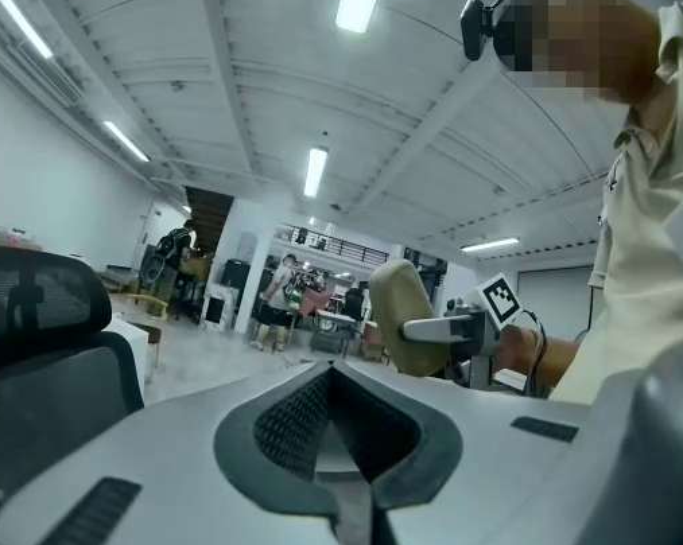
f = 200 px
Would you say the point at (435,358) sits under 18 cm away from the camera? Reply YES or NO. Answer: NO
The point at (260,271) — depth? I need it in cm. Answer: about 380 cm
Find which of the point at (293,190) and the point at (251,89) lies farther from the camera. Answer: the point at (293,190)
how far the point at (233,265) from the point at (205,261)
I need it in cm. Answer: about 60 cm
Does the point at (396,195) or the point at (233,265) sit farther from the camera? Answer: the point at (233,265)
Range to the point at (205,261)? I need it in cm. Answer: about 365 cm
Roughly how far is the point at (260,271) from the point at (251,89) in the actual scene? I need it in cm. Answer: about 305 cm
